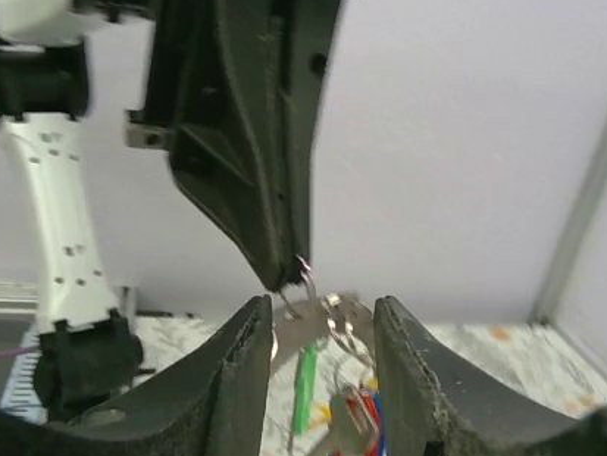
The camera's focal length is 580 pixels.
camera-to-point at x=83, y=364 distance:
507 mm
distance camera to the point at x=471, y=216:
943 mm
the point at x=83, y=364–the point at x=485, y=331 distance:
660 mm
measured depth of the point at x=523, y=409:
75 mm
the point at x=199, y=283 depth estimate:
890 mm
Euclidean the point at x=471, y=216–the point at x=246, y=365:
891 mm
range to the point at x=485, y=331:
941 mm
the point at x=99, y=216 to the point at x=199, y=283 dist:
177 mm
